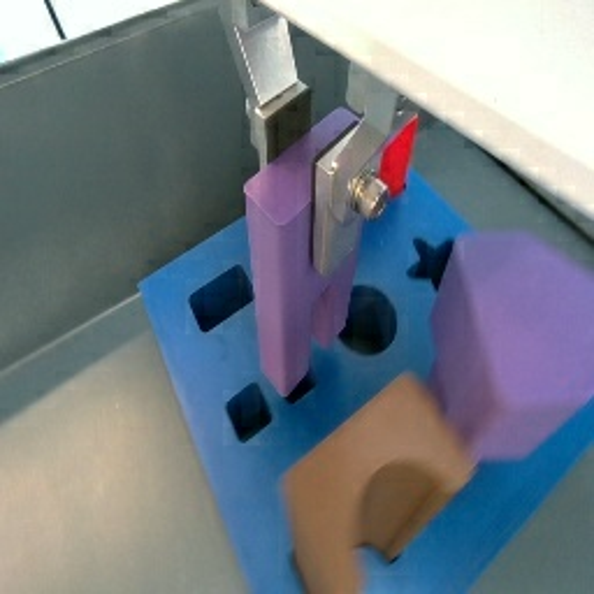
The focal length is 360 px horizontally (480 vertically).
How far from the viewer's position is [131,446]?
0.848ft

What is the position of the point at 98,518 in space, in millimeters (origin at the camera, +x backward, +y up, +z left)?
(-237, -110, 127)

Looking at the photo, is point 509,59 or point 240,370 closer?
point 509,59

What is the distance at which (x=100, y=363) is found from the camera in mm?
290

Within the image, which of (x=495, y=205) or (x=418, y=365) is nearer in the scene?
(x=418, y=365)

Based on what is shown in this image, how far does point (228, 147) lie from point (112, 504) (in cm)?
22.4

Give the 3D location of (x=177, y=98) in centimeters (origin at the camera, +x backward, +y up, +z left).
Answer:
(-27.7, 11.5, 8.7)

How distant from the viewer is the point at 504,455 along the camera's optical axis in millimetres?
137

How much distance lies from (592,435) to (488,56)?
0.214m

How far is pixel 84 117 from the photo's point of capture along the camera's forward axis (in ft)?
0.828

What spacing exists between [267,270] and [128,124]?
0.188m

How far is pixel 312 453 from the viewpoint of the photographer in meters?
0.103

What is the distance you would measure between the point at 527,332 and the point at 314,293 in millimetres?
84

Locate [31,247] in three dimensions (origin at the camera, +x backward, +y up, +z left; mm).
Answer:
(-267, 28, 193)

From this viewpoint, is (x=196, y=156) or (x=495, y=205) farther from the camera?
(x=495, y=205)

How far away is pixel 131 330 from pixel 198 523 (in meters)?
0.135

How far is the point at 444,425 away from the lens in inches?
4.15

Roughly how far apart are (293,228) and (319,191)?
13mm

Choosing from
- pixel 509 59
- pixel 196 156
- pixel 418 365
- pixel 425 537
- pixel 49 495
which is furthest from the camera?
pixel 196 156

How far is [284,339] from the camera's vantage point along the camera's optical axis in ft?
0.556

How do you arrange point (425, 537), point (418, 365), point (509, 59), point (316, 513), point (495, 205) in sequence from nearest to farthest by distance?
point (509, 59), point (316, 513), point (425, 537), point (418, 365), point (495, 205)

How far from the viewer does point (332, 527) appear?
0.094 m

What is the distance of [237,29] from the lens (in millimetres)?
113
